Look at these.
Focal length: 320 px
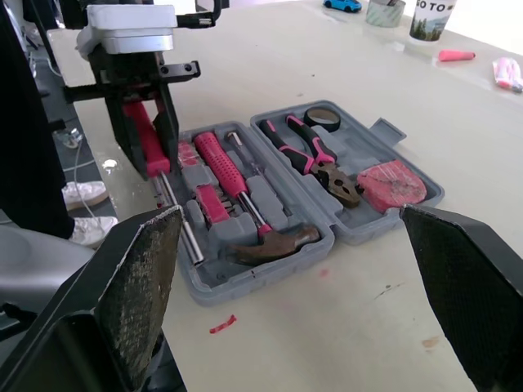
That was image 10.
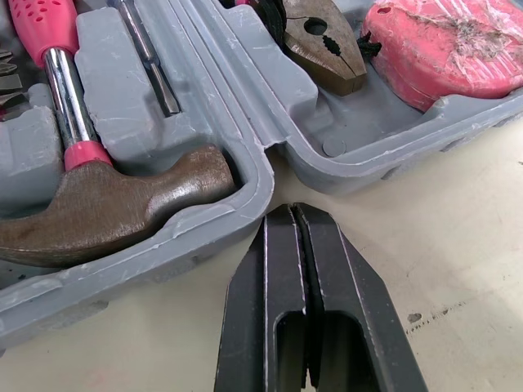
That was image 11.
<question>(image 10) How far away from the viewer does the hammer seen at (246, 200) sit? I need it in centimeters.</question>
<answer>28.3 cm</answer>
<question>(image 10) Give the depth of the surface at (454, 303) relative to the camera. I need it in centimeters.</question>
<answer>7.4 cm</answer>
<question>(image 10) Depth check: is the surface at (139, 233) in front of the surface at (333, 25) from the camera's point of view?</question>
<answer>Yes</answer>
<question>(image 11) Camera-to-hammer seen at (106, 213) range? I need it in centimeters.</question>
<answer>8.4 cm</answer>
